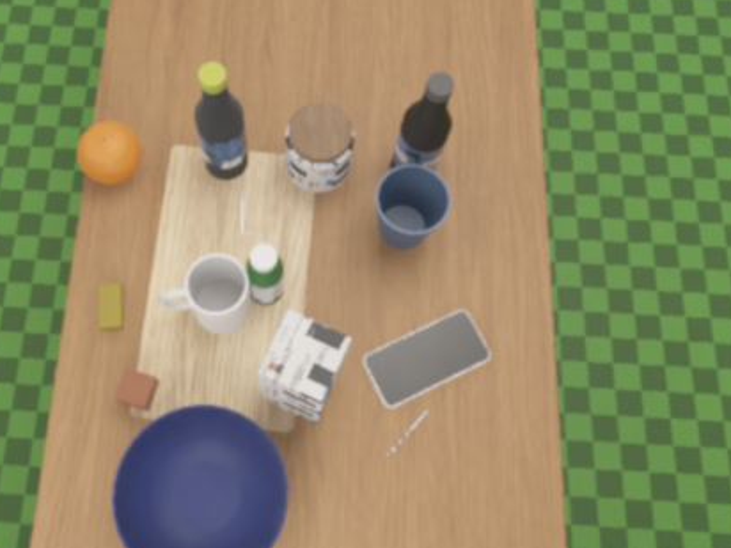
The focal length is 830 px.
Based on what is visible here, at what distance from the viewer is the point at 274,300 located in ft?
3.426

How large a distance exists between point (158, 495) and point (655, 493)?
1037mm

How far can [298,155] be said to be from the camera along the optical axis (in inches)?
40.10

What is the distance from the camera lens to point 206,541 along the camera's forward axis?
3.178 ft

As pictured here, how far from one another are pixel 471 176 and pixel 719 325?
86.3cm

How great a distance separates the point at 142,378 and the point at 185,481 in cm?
13.2

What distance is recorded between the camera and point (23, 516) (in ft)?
4.986

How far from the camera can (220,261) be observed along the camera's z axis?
986 mm

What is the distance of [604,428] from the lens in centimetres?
166.7

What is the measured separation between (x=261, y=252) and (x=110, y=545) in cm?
38.5

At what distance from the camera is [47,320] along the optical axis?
63.96 inches

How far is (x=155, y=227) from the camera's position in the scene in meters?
1.076

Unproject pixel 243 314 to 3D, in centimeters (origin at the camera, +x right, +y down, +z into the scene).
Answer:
(-14.9, 5.0, 101.0)

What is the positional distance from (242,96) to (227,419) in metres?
0.452

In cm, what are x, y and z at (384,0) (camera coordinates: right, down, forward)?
(2.7, -40.2, 120.5)

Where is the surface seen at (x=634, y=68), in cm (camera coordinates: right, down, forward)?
(60.1, -46.5, 190.4)

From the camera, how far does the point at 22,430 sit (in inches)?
61.49
